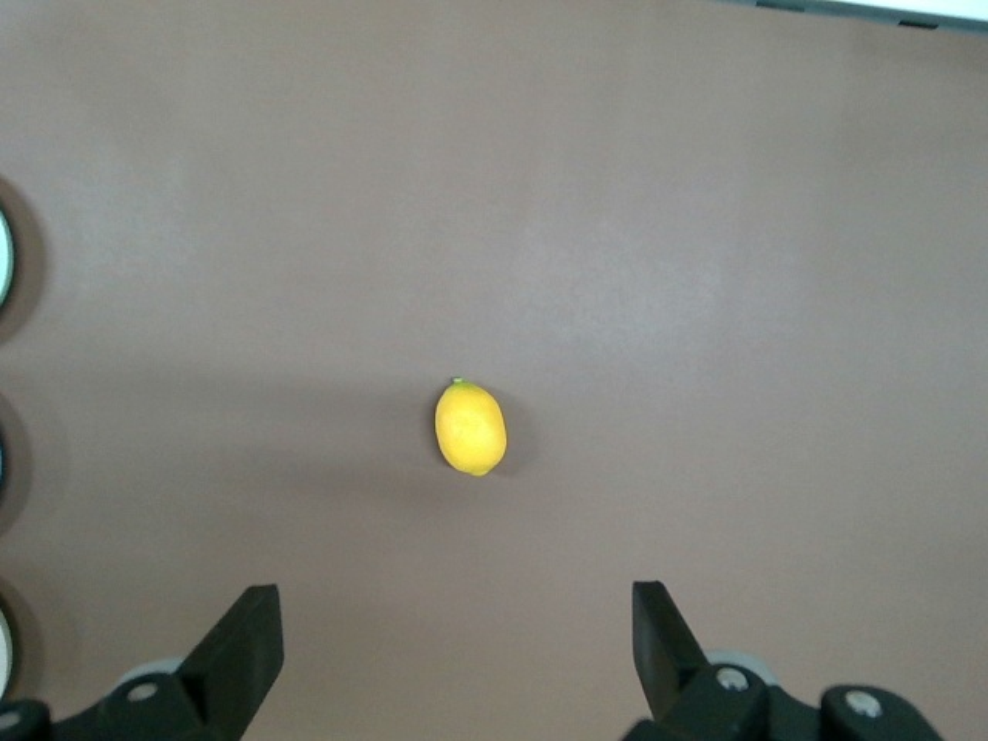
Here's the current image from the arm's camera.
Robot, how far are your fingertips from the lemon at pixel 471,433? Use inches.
14.9

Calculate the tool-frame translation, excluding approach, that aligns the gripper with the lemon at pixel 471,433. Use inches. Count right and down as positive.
[-0.4, 1.5]

